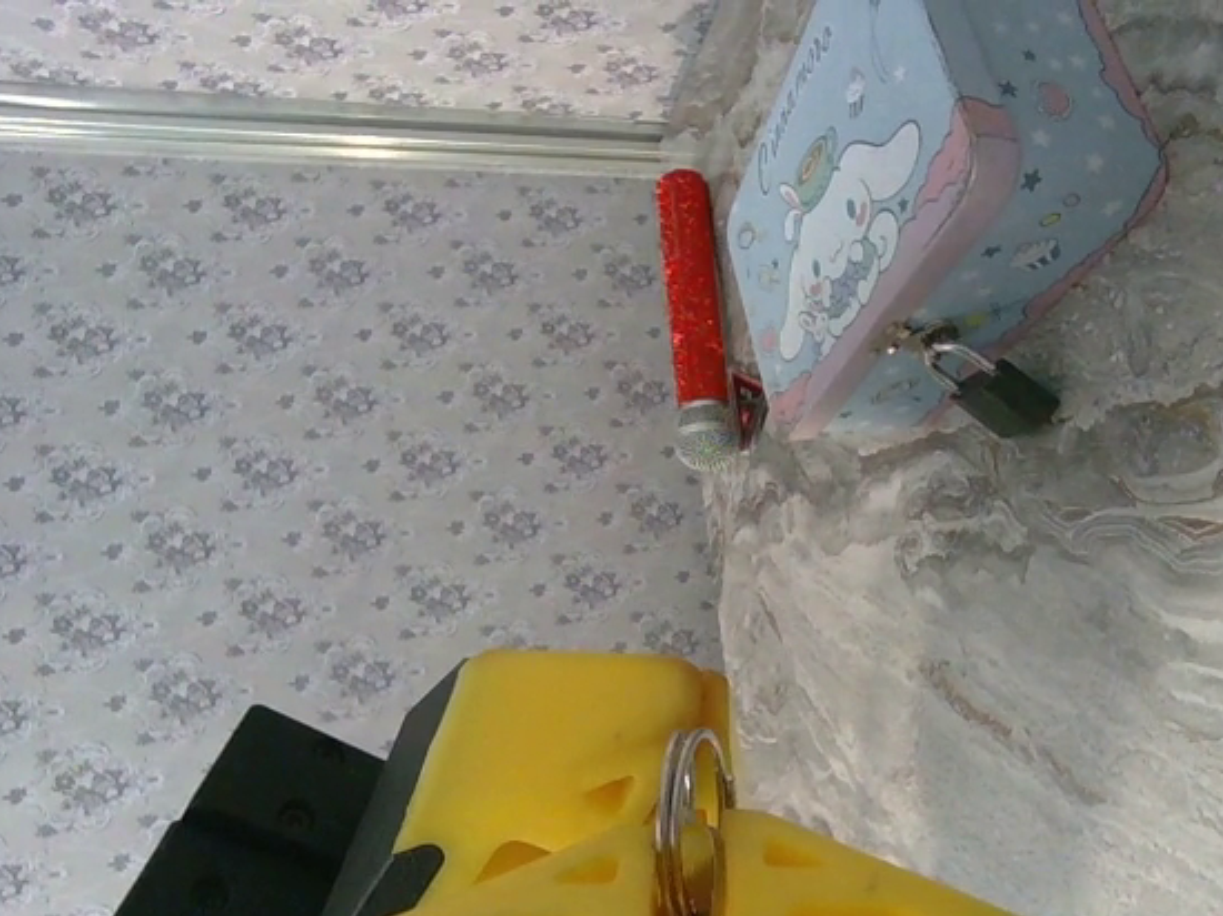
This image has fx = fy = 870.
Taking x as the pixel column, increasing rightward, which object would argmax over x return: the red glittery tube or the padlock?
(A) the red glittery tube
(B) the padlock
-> B
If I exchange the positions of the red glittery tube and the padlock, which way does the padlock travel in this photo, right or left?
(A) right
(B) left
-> B
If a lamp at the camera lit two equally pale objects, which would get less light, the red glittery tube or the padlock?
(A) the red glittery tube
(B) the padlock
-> A
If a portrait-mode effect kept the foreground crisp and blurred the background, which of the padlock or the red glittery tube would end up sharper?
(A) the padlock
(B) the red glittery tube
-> A
